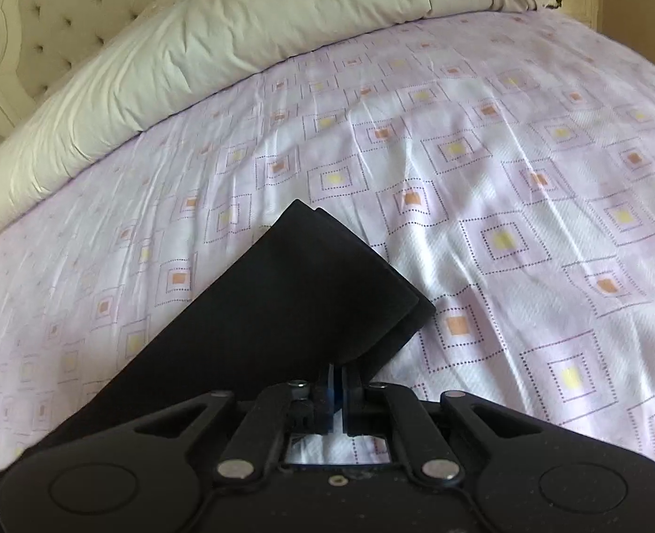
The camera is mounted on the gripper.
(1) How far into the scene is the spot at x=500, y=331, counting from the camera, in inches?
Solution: 5.7 inches.
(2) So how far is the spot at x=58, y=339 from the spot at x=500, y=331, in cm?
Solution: Around 35.6 centimetres.
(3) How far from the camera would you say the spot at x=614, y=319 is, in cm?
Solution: The camera is 12.1 centimetres from the spot at x=614, y=319.
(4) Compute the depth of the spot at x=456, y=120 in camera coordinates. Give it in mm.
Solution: Depth: 235 millimetres.
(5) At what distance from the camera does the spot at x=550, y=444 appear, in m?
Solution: 0.053 metres from the camera.
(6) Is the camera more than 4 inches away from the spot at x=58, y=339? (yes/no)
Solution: yes
